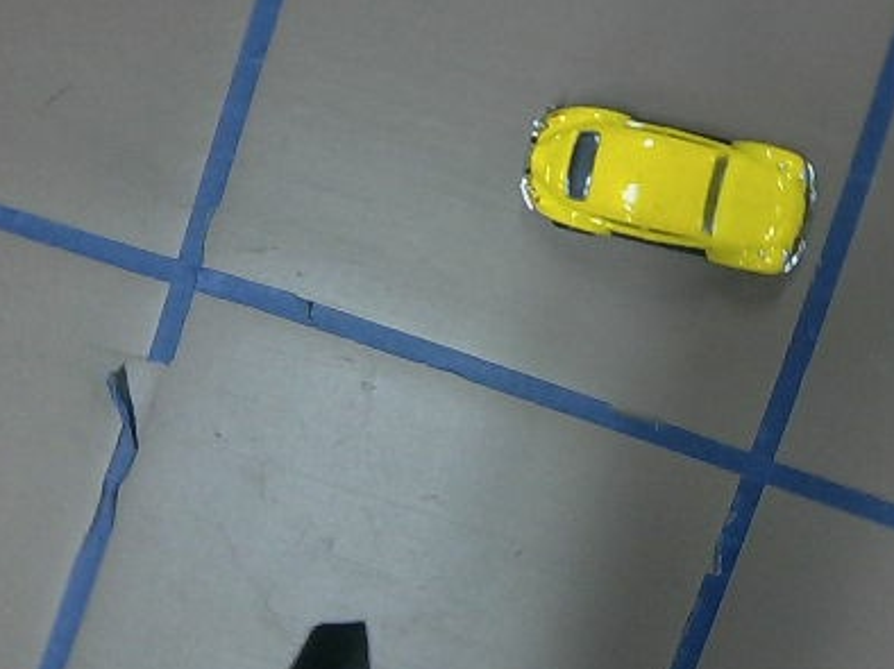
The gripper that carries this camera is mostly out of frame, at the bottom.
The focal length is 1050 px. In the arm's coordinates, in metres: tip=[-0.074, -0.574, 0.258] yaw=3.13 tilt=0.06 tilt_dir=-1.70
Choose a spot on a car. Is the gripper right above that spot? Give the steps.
Car: at (606, 175)
Going straight down, the gripper lands at: (627, 385)
Error right in the image: about -0.008 m
Error up in the image: about 0.083 m
Image right, in the arm's axes = (cos(yaw), sin(yaw)) = (cos(3.13), sin(3.13)) = (-1.000, 0.012)
Image up, in the arm's axes = (-sin(yaw), cos(yaw)) = (-0.012, -1.000)
Move = error right * image right + error up * image up = -0.008 * (-1.000, 0.012) + 0.083 * (-0.012, -1.000) = (0.007, -0.083) m
Goal = tip + move = (-0.074, -0.574) + (0.007, -0.083) = (-0.067, -0.657) m
Distance to move = sqrt(0.007^2 + (-0.083)^2) = 0.083 m
Lined up (within 0.02 m)? 0.083 >= 0.02, so no
